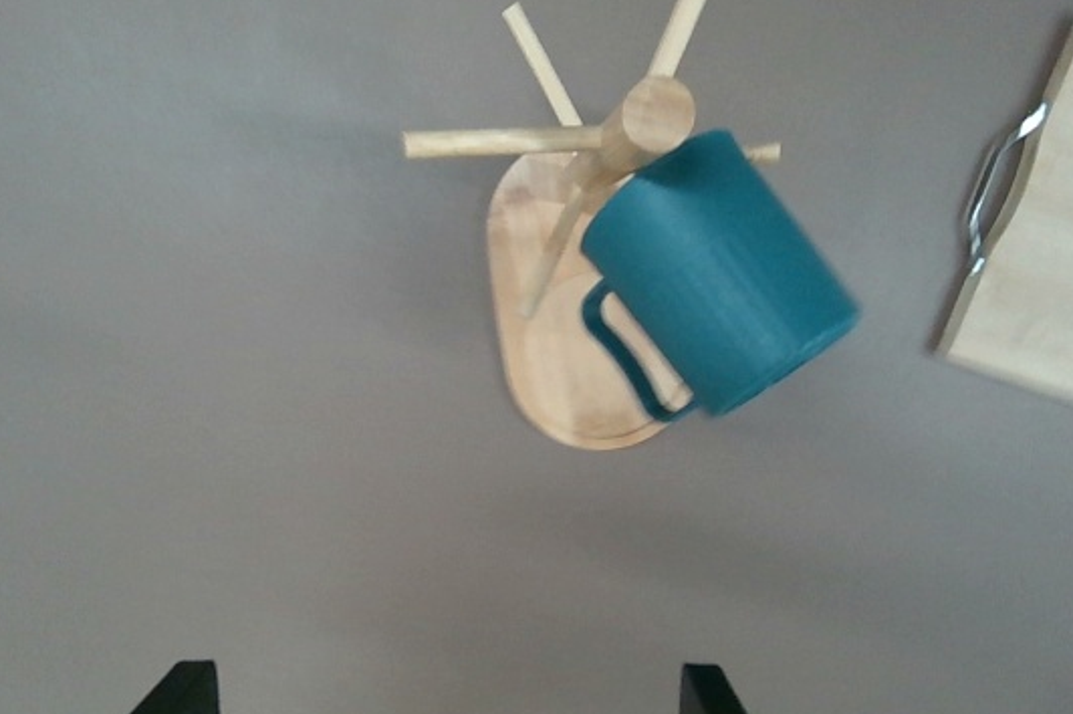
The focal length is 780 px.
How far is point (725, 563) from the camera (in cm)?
59.4
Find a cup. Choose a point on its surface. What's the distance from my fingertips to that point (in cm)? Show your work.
Where the fingertips would meet: at (449, 709), depth ≈ 16.4 cm
Cup: at (727, 285), depth ≈ 30.1 cm
Forward = object depth - fingertip depth = 30.1 - 16.4 = 13.7 cm
Right of the fingertips ≈ 9.8 cm
Down from the fingertips ≈ -11.2 cm
Total distance = sqrt(forward^2 + right^2 + down^2) = sqrt(13.7^2 + 9.8^2 + (-11.2)^2) = 20.2 cm
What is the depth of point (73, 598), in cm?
59.1
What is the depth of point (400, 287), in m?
0.551
